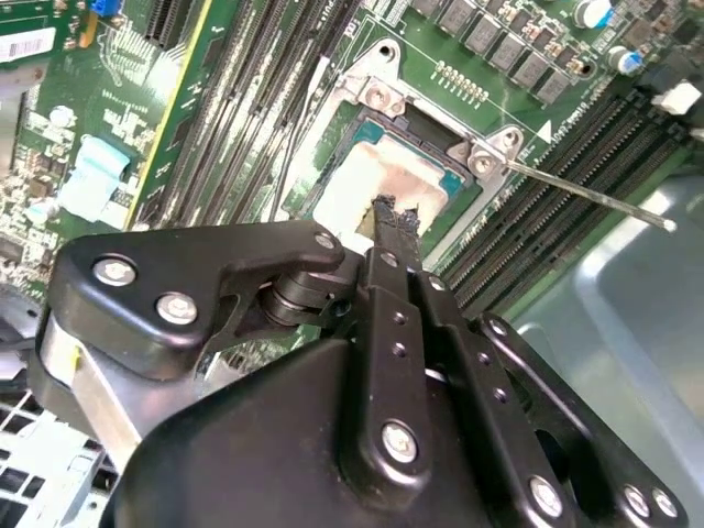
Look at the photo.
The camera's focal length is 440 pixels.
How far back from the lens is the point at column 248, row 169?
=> 171 millimetres
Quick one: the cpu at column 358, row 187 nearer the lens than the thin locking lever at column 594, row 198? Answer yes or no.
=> no
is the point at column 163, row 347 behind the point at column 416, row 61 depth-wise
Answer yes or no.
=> no
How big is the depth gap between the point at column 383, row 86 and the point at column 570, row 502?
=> 81 millimetres
